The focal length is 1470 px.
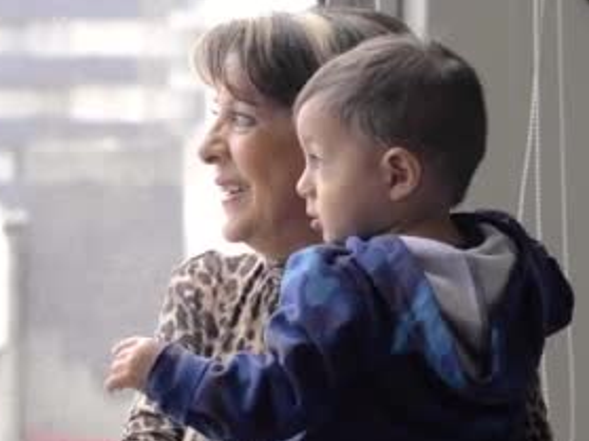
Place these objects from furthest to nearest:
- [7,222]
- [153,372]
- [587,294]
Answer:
[587,294] > [7,222] > [153,372]

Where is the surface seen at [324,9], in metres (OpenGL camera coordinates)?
(0.03, 0.23, -1.64)

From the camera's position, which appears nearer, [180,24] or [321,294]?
[321,294]

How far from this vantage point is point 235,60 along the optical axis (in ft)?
5.16

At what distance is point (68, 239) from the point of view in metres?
2.00

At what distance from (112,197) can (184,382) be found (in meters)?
0.81

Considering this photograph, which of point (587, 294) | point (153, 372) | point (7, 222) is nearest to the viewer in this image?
point (153, 372)

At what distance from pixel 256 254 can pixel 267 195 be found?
0.09 metres

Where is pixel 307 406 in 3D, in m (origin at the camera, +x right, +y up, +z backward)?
(0.01, -0.16, -1.25)

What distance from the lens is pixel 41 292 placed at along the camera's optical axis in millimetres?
1984

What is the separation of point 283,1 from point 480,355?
980 mm

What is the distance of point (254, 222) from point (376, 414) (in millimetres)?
335

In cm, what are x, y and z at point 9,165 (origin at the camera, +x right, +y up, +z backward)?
(-38, 7, -194)

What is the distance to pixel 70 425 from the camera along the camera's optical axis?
201 cm

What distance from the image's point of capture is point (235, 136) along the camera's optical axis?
1.58 metres

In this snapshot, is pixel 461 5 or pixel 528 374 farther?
pixel 461 5

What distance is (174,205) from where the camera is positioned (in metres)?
2.10

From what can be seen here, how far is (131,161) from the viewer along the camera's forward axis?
206 centimetres

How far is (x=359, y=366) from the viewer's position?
4.21ft

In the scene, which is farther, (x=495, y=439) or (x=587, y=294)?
(x=587, y=294)

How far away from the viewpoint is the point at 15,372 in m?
1.97

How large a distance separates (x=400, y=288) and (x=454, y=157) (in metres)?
0.15

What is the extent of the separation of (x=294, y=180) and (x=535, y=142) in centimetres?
79
